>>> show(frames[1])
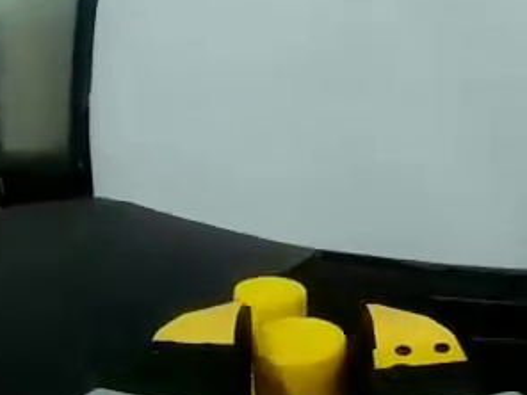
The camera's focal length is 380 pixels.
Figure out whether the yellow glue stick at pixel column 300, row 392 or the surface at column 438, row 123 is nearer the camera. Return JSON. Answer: {"value": "yellow glue stick at pixel column 300, row 392"}
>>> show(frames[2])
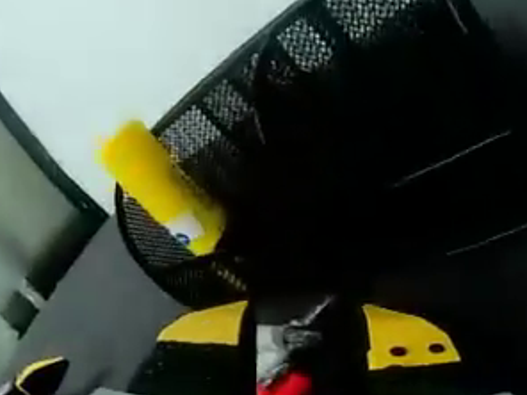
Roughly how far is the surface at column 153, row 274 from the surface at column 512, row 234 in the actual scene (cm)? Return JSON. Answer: {"value_cm": 20.2}
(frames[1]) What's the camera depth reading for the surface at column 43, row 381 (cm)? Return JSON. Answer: {"value_cm": 21.7}
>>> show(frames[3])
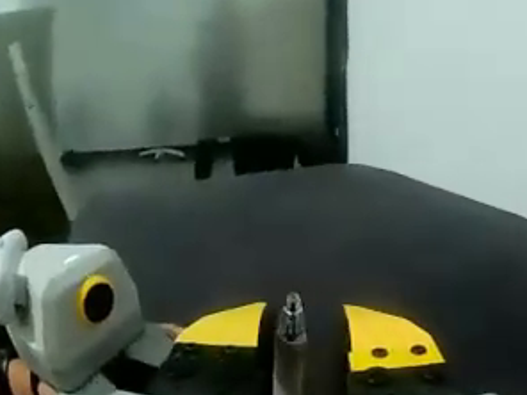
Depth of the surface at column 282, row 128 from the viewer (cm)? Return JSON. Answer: {"value_cm": 99.6}
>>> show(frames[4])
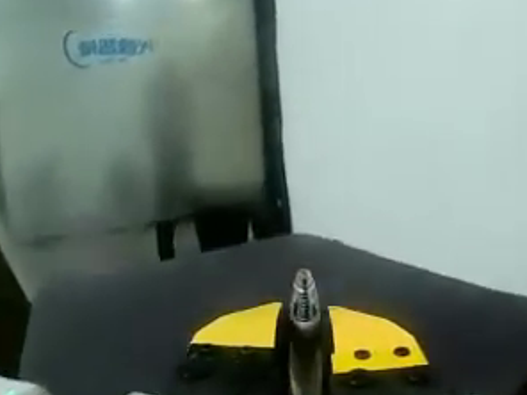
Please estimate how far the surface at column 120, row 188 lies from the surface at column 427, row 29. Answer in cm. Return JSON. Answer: {"value_cm": 77.6}
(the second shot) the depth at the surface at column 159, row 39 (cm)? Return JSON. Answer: {"value_cm": 58.5}
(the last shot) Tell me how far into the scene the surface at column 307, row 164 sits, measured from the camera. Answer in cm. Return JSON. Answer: {"value_cm": 95.4}
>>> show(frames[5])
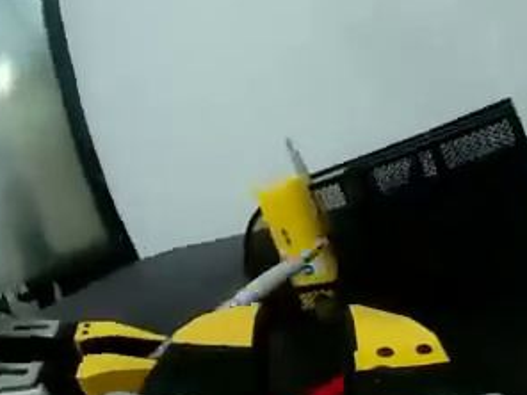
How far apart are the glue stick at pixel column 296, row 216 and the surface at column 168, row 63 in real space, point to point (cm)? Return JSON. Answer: {"value_cm": 67.7}
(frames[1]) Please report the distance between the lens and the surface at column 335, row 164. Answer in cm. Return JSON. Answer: {"value_cm": 51.0}
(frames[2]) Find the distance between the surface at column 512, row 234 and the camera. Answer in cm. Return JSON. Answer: {"value_cm": 10.7}
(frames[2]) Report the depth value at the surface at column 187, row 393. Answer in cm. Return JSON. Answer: {"value_cm": 7.1}
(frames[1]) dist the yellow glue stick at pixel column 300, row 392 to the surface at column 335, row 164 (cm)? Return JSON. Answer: {"value_cm": 43.2}
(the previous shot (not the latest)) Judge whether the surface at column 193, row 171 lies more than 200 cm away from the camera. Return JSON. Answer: {"value": false}
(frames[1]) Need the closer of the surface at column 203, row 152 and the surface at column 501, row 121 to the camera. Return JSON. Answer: {"value": "surface at column 501, row 121"}
